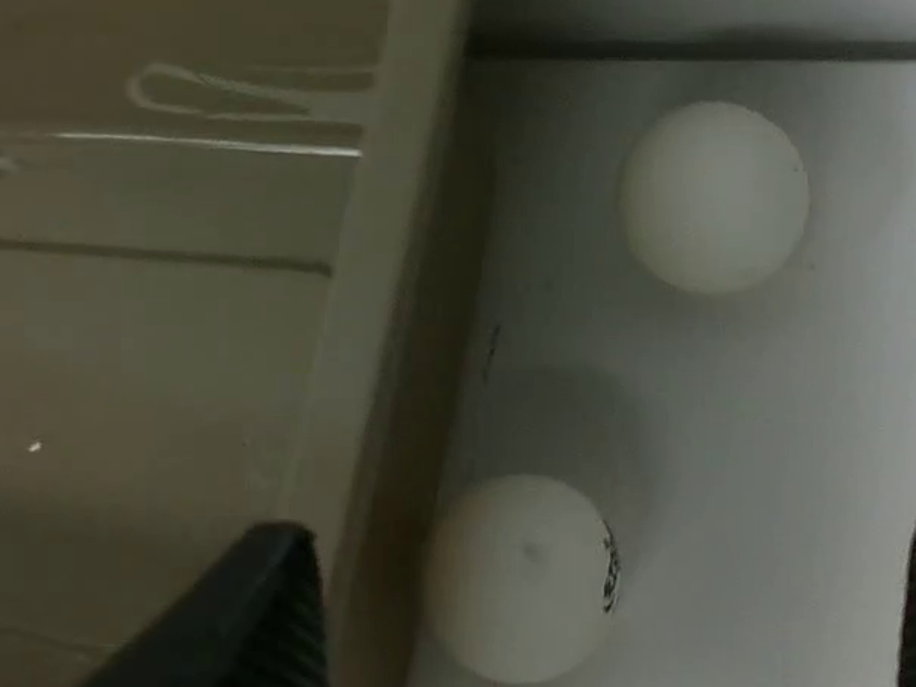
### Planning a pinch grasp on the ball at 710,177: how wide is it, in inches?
About 1.5in across.

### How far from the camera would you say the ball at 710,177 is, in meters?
Around 0.271m.

